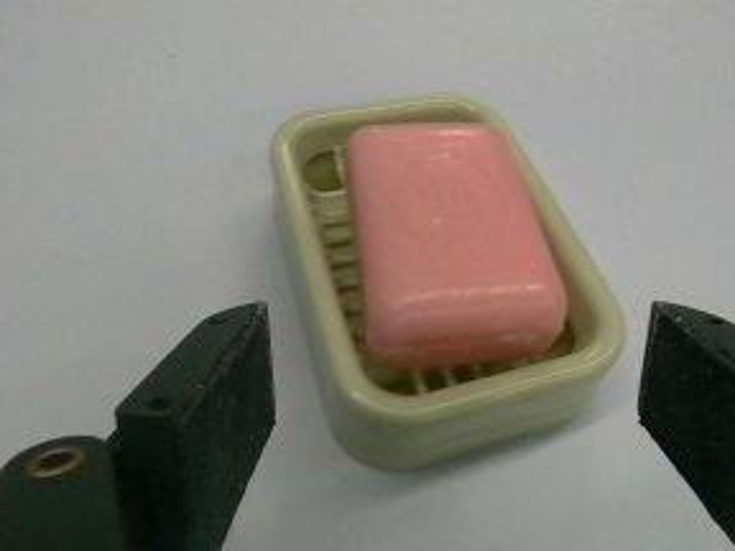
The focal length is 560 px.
Operator: Would you mind estimating how wide the pink soap bar at pixel x=460, y=276 is (m)?
Robot: 0.051 m
Operator: For a two-finger grasp, how wide is the soap dish at pixel x=412, y=417 (m)?
Robot: 0.085 m
